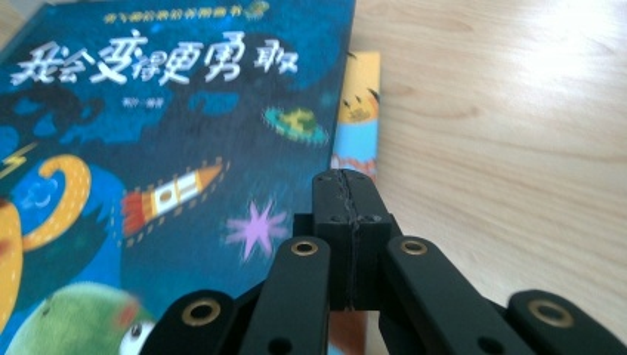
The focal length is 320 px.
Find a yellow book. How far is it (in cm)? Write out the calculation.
Location: (358, 111)
Edges: (339, 112), (377, 116)
Size in pixels = √((377 − 339)² + (116 − 112)²) = 38 px
Physical size ≈ 1.7 cm
Distance = focal length × physical size ÷ size in pixels = 320 × 1.7 ÷ 38 = 14.3 cm
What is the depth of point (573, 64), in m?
0.163
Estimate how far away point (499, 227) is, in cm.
12.9
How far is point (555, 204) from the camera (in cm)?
12.9
